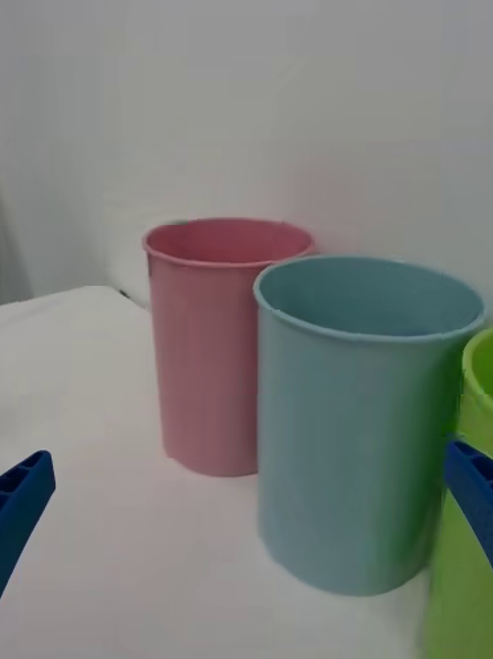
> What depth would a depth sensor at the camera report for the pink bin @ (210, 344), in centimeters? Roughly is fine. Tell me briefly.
Maybe 45 cm.
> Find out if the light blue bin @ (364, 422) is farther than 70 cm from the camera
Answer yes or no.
no
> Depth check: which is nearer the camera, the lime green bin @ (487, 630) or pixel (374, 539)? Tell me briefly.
That's the lime green bin @ (487, 630).
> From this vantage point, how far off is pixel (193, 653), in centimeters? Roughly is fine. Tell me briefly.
About 36 cm from the camera.
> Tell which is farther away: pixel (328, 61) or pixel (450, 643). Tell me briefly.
Pixel (328, 61) sits farther back.
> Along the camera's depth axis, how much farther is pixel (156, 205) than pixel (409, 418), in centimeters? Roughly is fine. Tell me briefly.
Around 45 cm, I think.
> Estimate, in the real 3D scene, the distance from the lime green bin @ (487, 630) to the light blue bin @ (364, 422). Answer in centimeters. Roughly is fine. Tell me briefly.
About 12 cm apart.
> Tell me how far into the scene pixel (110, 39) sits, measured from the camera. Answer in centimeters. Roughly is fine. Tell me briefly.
I'd say 75 cm.
